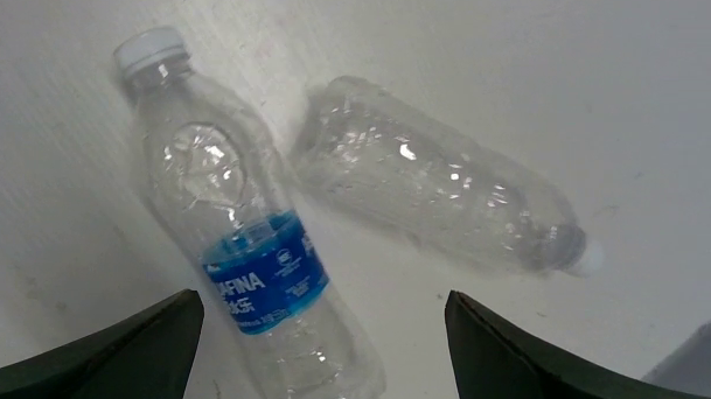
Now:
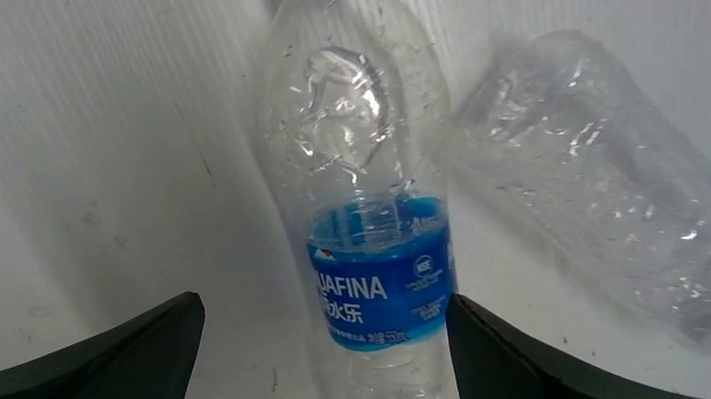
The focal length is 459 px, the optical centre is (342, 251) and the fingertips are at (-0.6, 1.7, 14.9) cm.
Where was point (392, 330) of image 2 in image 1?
[277, 309]
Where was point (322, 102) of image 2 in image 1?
[193, 162]
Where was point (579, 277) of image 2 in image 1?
[431, 245]
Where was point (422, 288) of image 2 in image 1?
[288, 273]
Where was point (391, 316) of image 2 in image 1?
[272, 299]
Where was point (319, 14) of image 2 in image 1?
[173, 103]
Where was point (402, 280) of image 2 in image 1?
[271, 270]
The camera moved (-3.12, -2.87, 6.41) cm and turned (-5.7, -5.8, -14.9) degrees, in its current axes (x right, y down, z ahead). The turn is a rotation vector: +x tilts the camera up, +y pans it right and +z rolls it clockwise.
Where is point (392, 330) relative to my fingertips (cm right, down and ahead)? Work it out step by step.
Match in image 1: (277, 309)
Lens distortion: small
Without the rotation = (277, 309) rotated by (5.7, 5.8, 14.9) degrees = (317, 251)
Shift in y = 251 − 330 = -79 px
Pixels from centre = 251 − 251 = 0 px
Depth = (focal length × move down − pixels from centre × move ahead) / shift = (459 × (-2.87) − 0 × 6.41) / (-79) = (-1317.33 − 0) / (-79) = -1317.33 / (-79) = 16.7 cm
Right of the camera = (x − centre x) × depth / focal length = (392 − 342) × 16.7 / 459 = 1.8 cm
Down from the camera = (y − centre y) × depth / focal length = (330 − 251) × 16.7 / 459 = 2.9 cm
Offset = (right, down, depth) − fingertips = (1.8, 2.9, 16.7) − (-0.6, 1.7, 14.9) = (2.4, 1.2, 1.8) cm
Between the fingers? no
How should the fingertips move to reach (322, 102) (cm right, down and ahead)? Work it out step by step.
Match in image 1: (193, 162)
Lens distortion: small
Without the rotation = (193, 162) rotated by (5.7, 5.8, 14.9) degrees = (273, 87)
Shift in x = 273 − 322 = -49 px
Pixels from centre = 273 − 342 = -69 px
Depth = (focal length × move right − pixels from centre × move ahead) / shift = (459 × (-3.12) − (-69) × 6.41) / (-49) = (-1432.08 − (-442.29)) / (-49) = -989.79 / (-49) = 20.2 cm
Right of the camera = (x − centre x) × depth / focal length = (322 − 342) × 20.2 / 459 = -0.9 cm
Down from the camera = (y − centre y) × depth / focal length = (102 − 251) × 20.2 / 459 = -6.6 cm
Offset = (right, down, depth) − fingertips = (-0.9, -6.6, 20.2) − (-0.6, 1.7, 14.9) = (-0.3, -8.3, 5.3) cm
Between the fingers? no
